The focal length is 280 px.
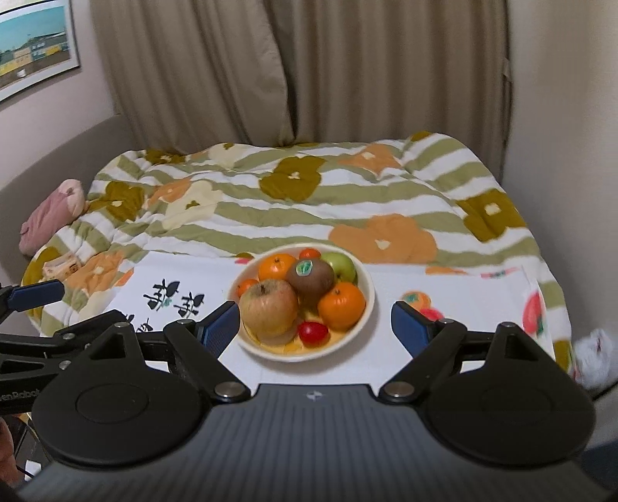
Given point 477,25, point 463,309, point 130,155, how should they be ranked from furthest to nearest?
point 130,155 > point 477,25 > point 463,309

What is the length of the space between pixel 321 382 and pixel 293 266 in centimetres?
14.6

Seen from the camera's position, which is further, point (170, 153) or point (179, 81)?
point (170, 153)

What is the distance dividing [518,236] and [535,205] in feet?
1.570

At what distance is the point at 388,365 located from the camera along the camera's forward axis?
30.4cm

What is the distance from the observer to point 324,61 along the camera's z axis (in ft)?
3.693

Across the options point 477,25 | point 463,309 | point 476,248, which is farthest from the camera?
point 477,25

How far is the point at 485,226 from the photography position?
0.721 metres

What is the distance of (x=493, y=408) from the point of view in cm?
4.3

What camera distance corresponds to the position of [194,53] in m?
1.132

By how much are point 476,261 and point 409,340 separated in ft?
2.064

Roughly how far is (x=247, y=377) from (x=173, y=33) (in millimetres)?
1565

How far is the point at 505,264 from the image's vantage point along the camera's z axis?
0.564 m

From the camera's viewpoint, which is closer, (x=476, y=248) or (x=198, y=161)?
(x=476, y=248)

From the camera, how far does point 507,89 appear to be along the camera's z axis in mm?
930

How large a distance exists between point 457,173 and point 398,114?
482mm

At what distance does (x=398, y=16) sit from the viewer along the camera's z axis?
92.5 cm

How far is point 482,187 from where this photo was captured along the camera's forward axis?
836 mm

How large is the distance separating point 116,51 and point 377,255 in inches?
71.27

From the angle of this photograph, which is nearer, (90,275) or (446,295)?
(446,295)

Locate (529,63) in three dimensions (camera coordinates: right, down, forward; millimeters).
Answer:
(857, -688, 725)

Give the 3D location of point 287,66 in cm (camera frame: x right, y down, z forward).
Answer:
(-10.8, -75.5, 111.3)

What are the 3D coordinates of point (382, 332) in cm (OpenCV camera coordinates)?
(8.9, 12.0, 34.3)
